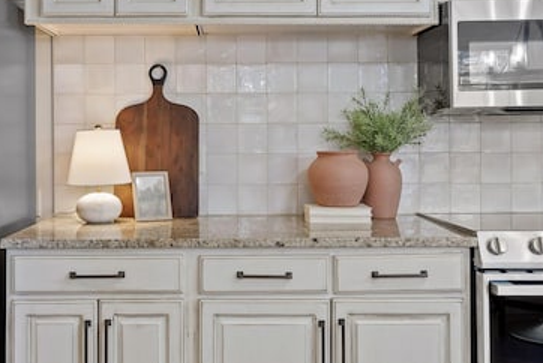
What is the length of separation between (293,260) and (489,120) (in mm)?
1245

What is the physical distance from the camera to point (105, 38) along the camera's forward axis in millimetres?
2666

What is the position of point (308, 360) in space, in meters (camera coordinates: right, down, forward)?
(0.12, 0.60, 2.18)

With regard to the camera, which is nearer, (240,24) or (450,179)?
(240,24)

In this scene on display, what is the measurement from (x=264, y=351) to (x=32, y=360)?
31.2 inches

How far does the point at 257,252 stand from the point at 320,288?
25 centimetres

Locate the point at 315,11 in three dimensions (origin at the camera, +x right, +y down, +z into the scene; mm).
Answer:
(169, -654, 2358)

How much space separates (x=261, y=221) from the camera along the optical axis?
2.57 m

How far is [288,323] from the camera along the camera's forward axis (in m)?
2.17

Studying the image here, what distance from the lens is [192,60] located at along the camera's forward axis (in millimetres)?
2709

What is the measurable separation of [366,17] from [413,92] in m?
0.54

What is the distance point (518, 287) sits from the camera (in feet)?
7.02

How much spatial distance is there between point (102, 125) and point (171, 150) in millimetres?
330

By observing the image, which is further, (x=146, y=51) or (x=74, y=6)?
(x=146, y=51)

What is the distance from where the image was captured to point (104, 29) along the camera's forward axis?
246 centimetres

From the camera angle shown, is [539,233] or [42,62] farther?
[42,62]

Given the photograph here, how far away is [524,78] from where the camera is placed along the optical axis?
2412 millimetres

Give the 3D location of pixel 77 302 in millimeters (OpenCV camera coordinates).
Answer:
(-662, 410, 2104)

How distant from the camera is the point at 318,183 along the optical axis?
2474 millimetres

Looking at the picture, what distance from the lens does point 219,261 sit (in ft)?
7.03

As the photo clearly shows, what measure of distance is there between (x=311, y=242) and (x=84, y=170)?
98 centimetres
